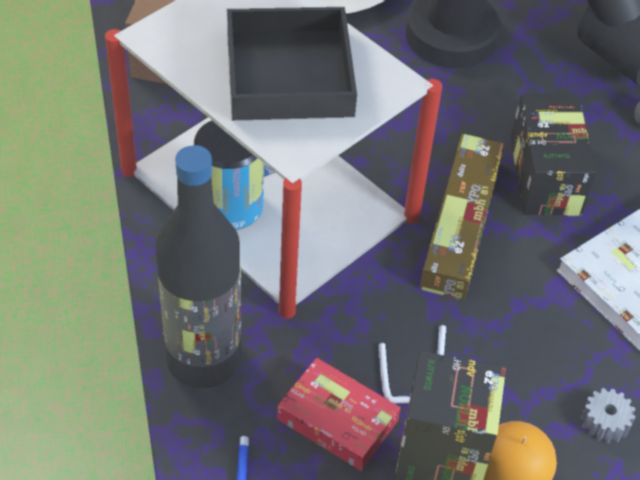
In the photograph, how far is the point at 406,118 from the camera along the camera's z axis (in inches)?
58.23

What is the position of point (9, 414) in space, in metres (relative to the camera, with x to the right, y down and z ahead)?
(-0.515, 0.290, 2.048)

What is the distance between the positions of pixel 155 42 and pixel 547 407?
0.538m

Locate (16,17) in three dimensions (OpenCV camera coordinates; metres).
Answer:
(-0.650, -0.476, 2.643)

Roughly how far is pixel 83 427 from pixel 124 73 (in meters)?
0.919

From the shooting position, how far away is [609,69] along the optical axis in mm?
1548

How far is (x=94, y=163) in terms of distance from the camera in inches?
94.39

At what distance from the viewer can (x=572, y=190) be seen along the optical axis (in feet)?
4.468

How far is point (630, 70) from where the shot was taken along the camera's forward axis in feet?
4.770

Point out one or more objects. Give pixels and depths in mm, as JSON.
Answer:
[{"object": "tray", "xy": [290, 63], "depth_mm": 1228}]

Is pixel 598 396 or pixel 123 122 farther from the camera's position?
pixel 123 122

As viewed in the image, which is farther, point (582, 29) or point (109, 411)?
point (109, 411)

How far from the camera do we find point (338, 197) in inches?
54.73

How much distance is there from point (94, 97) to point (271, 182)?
3.937ft

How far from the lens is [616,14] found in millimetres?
1440

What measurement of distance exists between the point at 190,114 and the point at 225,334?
15.05 inches

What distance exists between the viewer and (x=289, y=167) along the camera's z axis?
1147mm

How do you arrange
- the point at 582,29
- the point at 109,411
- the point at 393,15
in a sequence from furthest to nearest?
the point at 109,411, the point at 393,15, the point at 582,29
